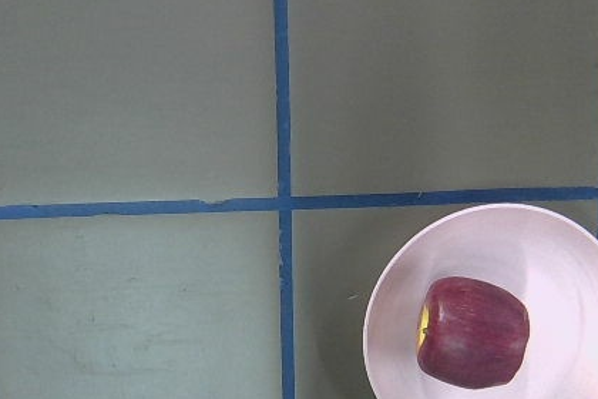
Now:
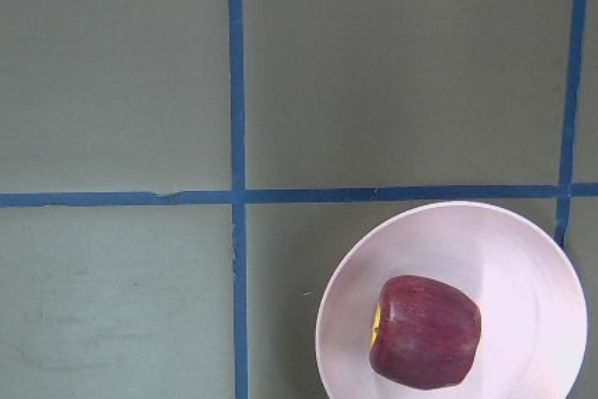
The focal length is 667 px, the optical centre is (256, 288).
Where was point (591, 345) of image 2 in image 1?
out of view
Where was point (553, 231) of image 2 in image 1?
[596, 232]
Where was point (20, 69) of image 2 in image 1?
[74, 83]
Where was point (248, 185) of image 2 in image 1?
[294, 192]
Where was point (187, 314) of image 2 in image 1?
[235, 318]
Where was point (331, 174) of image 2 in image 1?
[375, 179]
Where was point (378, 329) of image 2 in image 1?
[426, 330]
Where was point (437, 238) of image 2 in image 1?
[481, 240]
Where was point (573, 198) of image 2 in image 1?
out of view
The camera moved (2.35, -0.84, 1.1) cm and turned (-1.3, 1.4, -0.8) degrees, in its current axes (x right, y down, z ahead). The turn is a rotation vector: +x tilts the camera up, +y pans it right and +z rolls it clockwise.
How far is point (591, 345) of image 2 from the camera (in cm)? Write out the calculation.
Same point in image 1: out of view, so can't triangulate
Depth by eye ≈ 51.6 cm
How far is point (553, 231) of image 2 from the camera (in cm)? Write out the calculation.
Same point in image 1: (596, 232)
Lens distortion: small
With the camera's turn undone = (596, 232) rotated by (1.3, -1.4, 0.8) degrees = (577, 222)
Shift in x = 577 − 553 = 24 px
Pixels from centre = 577 − 256 = 321 px
Depth = (focal length × move right − pixels from centre × move ahead) / shift = (667 × 2.35 − 321 × 1.1) / 24 = (1567.45 − 353.1) / 24 = 1214.35 / 24 = 50.6 cm
